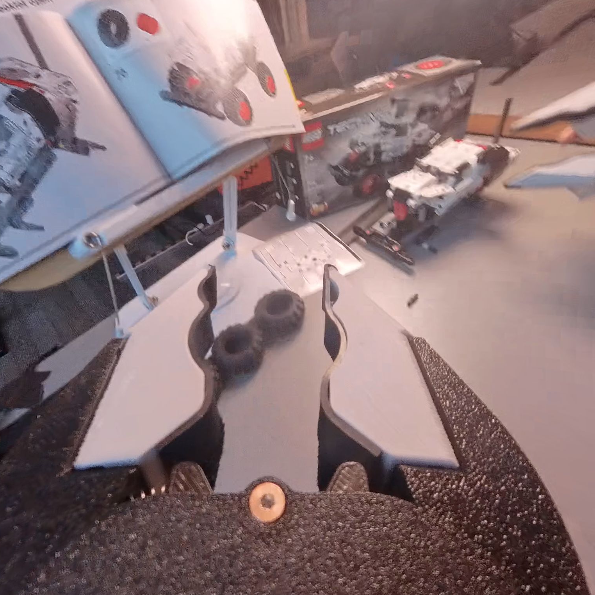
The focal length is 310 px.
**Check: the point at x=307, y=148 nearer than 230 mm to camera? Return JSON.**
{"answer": false}

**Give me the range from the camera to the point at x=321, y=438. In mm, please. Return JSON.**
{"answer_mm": 232}

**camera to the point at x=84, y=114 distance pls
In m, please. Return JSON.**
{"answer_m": 0.215}

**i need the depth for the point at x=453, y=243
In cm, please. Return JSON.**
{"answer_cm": 40.9}

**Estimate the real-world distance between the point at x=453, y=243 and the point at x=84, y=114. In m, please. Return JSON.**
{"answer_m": 0.399}

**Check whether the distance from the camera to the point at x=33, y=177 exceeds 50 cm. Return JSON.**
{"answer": false}

